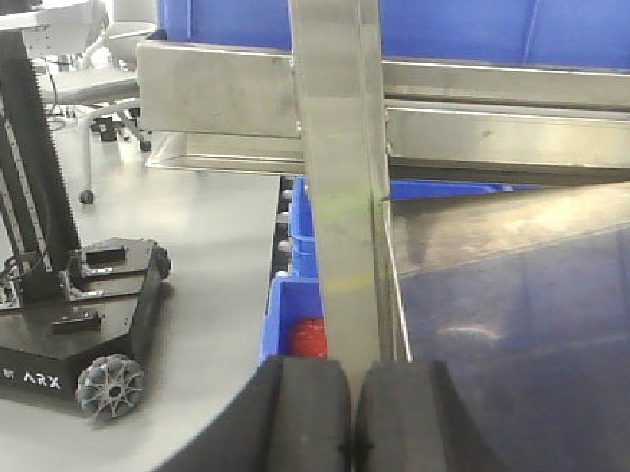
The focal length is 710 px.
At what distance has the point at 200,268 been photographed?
200.5cm

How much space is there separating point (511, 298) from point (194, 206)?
2.144 metres

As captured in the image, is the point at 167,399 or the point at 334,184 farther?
the point at 167,399

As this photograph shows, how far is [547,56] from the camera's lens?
2.030ft

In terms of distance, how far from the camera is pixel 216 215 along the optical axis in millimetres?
2385

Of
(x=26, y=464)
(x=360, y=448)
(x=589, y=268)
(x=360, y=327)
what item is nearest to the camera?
(x=360, y=448)

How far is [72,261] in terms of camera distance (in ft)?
5.593

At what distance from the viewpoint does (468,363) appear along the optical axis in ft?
1.153

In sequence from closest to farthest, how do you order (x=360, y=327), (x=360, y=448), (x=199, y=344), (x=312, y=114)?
(x=360, y=448), (x=312, y=114), (x=360, y=327), (x=199, y=344)

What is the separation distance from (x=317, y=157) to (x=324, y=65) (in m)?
0.070

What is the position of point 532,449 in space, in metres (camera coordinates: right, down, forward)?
(0.094, 0.093, 0.305)

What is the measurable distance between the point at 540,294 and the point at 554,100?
0.773ft

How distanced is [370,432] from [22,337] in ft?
4.978

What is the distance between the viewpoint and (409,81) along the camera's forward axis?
0.576 metres

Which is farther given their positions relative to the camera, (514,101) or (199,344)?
(199,344)

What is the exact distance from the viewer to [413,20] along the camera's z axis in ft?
1.976

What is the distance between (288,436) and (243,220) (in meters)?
2.243

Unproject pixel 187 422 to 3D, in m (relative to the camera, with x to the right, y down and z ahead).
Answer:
(-0.241, 0.353, 1.353)

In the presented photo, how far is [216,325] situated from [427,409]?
1.619m

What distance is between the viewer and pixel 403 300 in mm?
428

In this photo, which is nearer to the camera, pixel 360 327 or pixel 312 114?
pixel 312 114

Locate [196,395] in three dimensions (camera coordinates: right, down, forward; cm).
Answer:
(-23.8, 31.9, 143.1)

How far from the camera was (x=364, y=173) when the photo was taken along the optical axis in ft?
1.811
